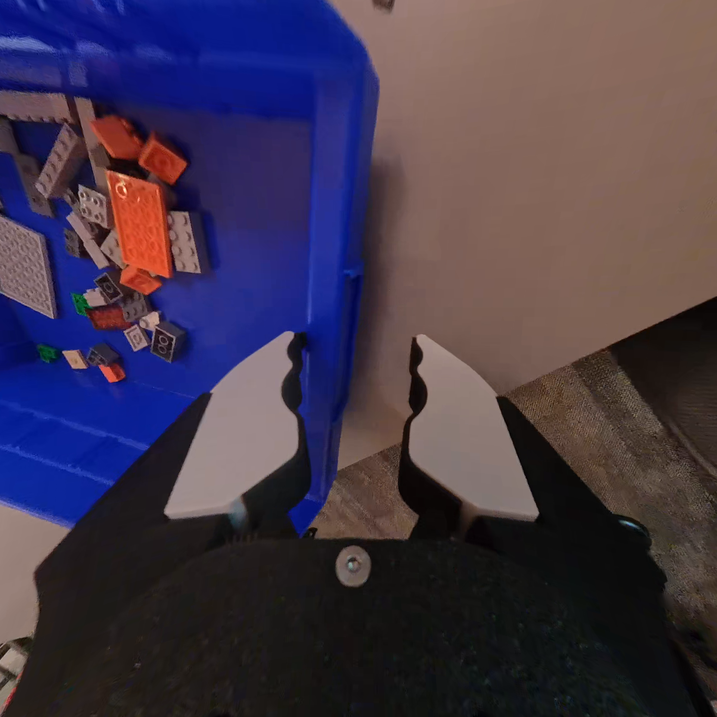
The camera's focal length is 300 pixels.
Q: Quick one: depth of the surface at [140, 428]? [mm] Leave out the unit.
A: 210
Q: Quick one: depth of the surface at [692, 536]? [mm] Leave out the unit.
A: 1028
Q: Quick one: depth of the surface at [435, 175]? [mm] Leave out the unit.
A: 136
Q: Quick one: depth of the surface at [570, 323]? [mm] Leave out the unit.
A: 150
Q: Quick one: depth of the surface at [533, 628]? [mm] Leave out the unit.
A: 43
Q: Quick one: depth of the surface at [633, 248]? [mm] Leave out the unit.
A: 130
